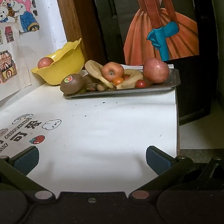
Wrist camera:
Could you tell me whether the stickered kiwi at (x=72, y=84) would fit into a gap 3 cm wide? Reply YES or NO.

NO

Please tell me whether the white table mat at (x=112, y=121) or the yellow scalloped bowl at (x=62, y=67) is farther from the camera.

the yellow scalloped bowl

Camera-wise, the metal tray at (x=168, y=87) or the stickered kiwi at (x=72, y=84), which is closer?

the metal tray

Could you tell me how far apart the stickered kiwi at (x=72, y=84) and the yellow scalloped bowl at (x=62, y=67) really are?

roughly 6 in

